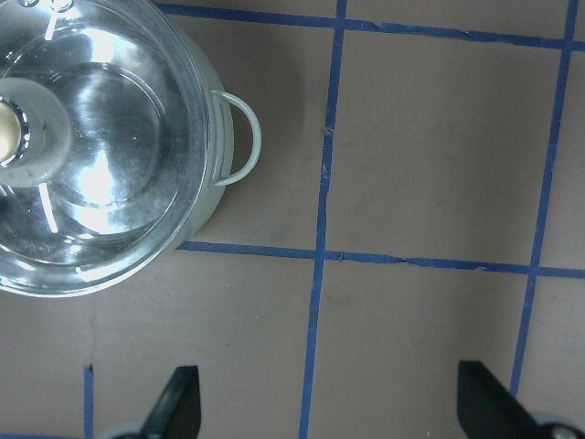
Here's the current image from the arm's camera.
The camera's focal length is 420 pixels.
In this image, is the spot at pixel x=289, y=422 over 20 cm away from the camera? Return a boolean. True
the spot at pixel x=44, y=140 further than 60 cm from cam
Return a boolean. False
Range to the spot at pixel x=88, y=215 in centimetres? 38.7 cm.
